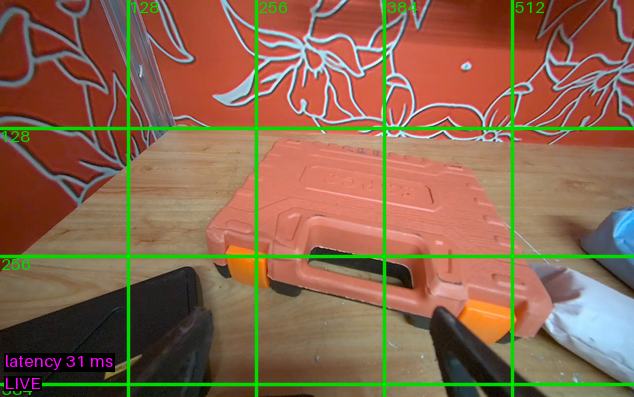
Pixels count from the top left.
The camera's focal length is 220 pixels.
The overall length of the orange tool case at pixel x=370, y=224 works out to 26 cm.
